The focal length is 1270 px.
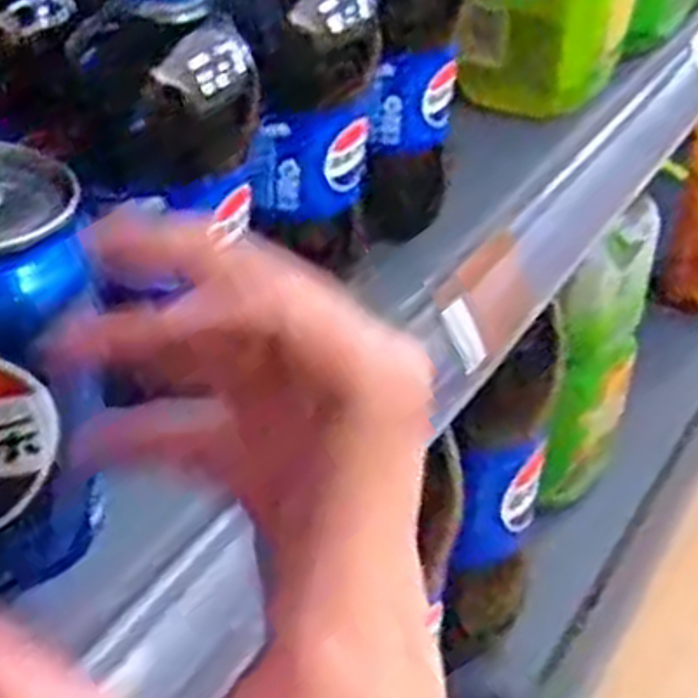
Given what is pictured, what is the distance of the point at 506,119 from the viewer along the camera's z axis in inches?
24.88

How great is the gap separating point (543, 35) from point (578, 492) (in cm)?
50.8

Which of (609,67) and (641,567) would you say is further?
(641,567)

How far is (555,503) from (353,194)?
24.14 inches

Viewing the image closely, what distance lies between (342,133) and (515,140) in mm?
217

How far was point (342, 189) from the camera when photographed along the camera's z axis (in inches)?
17.78

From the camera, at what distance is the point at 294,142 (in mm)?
433

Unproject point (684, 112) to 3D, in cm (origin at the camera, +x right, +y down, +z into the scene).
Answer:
(19.6, -13.8, 73.6)

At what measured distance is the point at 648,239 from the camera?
0.876 m

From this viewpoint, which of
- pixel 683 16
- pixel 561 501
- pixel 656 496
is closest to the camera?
pixel 683 16

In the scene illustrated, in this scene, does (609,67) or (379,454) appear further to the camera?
(609,67)

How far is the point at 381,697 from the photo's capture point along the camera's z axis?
226 mm

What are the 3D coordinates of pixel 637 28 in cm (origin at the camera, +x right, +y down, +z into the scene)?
(15.6, -17.3, 67.6)

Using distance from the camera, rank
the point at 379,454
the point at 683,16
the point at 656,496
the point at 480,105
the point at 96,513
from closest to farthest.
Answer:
1. the point at 379,454
2. the point at 96,513
3. the point at 480,105
4. the point at 683,16
5. the point at 656,496

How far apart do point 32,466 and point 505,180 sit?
36.9 centimetres

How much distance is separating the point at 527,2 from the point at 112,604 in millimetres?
361

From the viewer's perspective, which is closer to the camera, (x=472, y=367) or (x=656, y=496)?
(x=472, y=367)

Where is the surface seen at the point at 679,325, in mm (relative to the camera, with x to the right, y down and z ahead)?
(331, -24, 1274)

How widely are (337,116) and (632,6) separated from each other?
286 millimetres

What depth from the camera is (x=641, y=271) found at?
892mm

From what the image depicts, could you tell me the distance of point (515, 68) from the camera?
61.5 centimetres

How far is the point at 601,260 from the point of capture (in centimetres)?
86.0

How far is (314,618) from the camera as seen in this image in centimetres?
22.0
